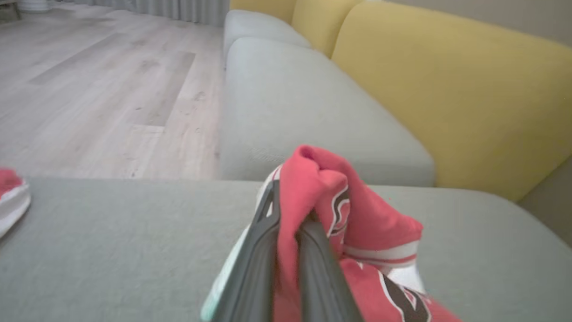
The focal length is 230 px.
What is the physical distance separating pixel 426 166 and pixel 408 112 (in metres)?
0.256

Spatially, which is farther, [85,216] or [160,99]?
[160,99]

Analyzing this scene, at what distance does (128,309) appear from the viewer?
0.177m

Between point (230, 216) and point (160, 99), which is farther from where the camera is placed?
point (160, 99)

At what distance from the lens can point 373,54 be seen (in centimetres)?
100.7

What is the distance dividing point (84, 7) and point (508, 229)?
3.829 metres

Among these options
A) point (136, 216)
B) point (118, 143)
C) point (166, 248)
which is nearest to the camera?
point (166, 248)

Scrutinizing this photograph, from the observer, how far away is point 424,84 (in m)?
0.730

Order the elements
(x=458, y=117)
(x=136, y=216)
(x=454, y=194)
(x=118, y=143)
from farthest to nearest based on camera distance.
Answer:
(x=118, y=143)
(x=458, y=117)
(x=454, y=194)
(x=136, y=216)

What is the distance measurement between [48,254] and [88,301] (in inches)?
2.78

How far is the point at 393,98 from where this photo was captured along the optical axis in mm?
859

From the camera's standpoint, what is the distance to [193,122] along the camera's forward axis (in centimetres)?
110.9

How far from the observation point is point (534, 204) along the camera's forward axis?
651mm

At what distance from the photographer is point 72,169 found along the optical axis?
0.738m

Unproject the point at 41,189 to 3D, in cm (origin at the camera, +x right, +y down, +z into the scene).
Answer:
(-30.0, 3.5, 26.3)

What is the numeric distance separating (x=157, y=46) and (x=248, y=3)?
968mm

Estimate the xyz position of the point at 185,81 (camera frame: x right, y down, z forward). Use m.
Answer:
(-0.644, -0.507, 1.458)

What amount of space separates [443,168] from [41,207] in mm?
826

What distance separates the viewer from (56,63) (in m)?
1.290

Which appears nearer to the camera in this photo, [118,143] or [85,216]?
[85,216]

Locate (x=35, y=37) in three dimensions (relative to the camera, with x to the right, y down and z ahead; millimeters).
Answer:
(-1794, -890, 1523)

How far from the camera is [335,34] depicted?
1401 millimetres

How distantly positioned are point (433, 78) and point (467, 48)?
11.0cm
